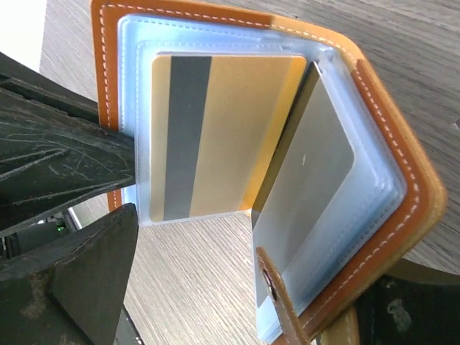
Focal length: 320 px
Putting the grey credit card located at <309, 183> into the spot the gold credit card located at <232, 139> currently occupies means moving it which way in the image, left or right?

left

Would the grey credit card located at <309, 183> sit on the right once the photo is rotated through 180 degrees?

no

